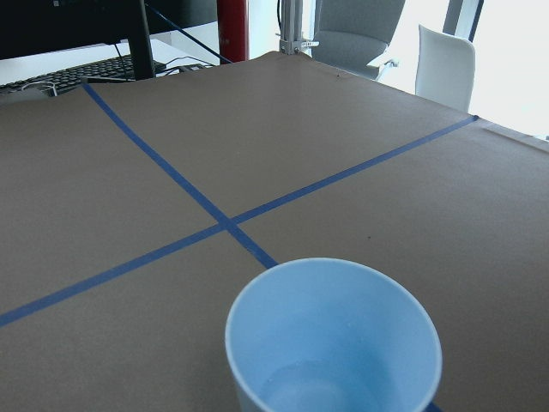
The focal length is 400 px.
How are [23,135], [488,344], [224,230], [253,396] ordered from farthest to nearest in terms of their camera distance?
[23,135] > [224,230] > [488,344] > [253,396]

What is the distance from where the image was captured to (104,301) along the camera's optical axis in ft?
0.849

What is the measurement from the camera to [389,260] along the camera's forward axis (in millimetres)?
301

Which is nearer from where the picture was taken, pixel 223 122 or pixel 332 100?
pixel 223 122

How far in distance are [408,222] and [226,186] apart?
0.559 feet

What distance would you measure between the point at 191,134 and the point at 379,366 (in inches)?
14.56

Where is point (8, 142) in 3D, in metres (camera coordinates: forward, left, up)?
(0.447, 0.302, 0.070)

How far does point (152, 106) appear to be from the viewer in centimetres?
55.5

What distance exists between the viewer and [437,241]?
322mm

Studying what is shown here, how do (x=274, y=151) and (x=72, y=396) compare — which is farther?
(x=274, y=151)

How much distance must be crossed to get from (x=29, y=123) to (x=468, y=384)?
1.760ft

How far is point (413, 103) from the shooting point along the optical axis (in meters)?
0.593

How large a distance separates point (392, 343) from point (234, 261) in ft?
0.490

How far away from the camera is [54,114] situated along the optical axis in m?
0.519

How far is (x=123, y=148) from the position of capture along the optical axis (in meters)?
0.442

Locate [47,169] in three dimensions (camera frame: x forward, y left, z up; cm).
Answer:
(40.0, 23.0, 3.5)

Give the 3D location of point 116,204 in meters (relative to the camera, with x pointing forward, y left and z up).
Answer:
(0.351, 0.140, 0.000)

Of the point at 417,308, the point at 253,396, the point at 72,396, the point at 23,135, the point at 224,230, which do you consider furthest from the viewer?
the point at 23,135

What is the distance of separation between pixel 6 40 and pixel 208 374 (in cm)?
64.7

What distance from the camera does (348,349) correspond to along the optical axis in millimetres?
193

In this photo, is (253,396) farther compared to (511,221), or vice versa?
(511,221)

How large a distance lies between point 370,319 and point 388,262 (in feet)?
0.425

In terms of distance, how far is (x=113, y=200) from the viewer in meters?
0.357
